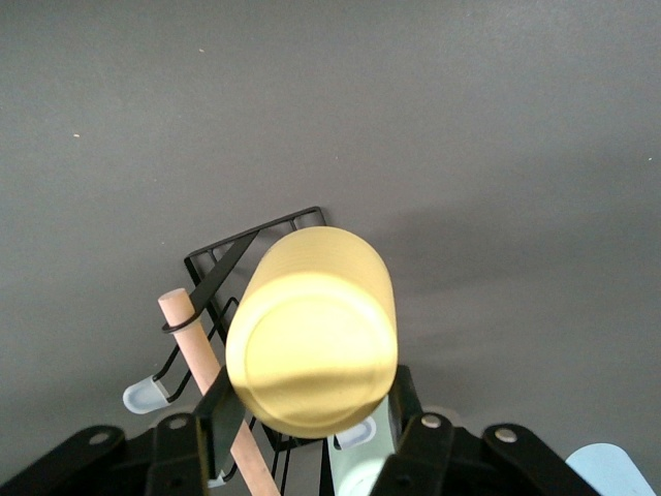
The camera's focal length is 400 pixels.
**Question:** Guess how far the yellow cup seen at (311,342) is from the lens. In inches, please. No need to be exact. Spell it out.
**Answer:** five inches

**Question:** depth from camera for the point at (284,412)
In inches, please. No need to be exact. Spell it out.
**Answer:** six inches

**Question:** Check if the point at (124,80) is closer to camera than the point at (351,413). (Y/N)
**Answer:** N

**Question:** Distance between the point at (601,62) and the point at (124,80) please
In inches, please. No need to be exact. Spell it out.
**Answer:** fifteen inches

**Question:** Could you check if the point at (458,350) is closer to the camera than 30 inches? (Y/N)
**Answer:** Y

